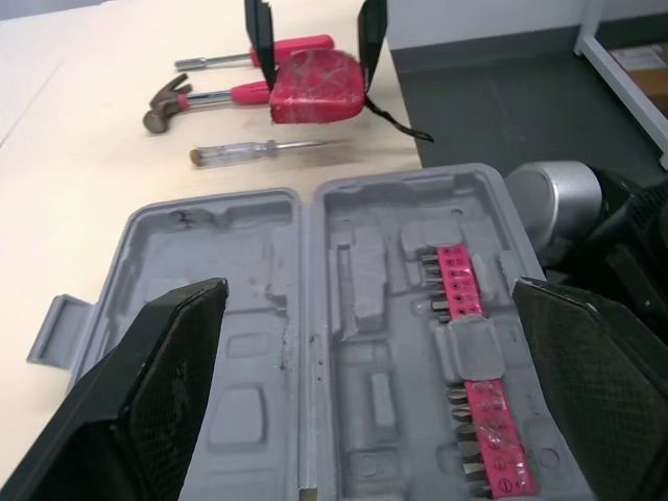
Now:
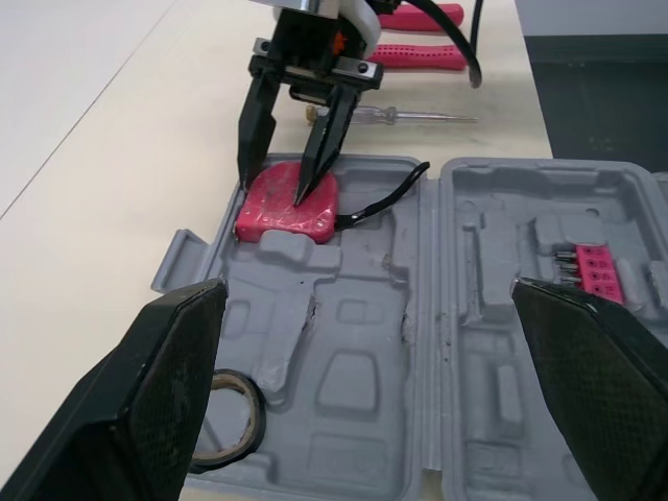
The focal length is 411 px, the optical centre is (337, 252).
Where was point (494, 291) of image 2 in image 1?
[364, 304]
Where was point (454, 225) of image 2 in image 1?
[326, 247]
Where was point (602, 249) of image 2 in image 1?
[459, 248]
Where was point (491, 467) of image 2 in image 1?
[372, 473]
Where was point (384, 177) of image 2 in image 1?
[264, 210]
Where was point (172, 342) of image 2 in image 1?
on the gripper
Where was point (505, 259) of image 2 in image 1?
[373, 271]
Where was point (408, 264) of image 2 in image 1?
[285, 291]
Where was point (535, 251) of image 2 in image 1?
[403, 258]
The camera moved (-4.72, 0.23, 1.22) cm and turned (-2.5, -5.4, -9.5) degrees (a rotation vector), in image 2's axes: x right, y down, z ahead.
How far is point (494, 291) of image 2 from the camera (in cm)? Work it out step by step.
Same point in image 1: (364, 304)
Lens distortion: small
Corrected for the turn = (364, 304) rotated by (2.5, 5.4, 9.5) degrees = (395, 293)
Disparity in x = 395 - 494 = -99 px
Pixels from centre = 395 - 337 = 58 px
Depth = (focal length * move right - pixels from centre * move ahead) / disparity = (411 * (-4.72) - 58 * 1.22) / (-99) = (-1939.92 - 70.76) / (-99) = -2010.68 / (-99) = 20.3 cm
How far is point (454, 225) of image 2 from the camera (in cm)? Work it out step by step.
Same point in image 1: (326, 247)
Lens distortion: small
Corrected for the turn = (326, 247) rotated by (2.5, 5.4, 9.5) degrees = (367, 231)
Disparity in x = 367 - 454 = -87 px
Pixels from centre = 367 - 337 = 30 px
Depth = (focal length * move right - pixels from centre * move ahead) / disparity = (411 * (-4.72) - 30 * 1.22) / (-87) = (-1939.92 - 36.6) / (-87) = -1976.52 / (-87) = 22.7 cm
